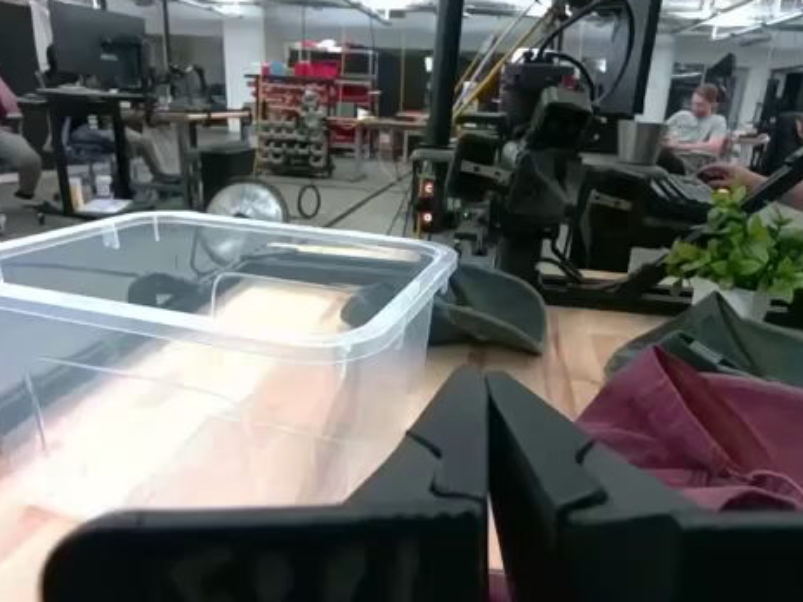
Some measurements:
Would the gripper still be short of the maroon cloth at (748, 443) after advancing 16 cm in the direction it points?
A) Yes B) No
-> A
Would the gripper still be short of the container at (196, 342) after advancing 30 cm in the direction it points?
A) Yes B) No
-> B
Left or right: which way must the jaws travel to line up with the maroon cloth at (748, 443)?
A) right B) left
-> A
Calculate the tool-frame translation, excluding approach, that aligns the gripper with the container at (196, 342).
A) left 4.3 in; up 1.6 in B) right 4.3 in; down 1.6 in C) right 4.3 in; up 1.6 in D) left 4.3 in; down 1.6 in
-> D
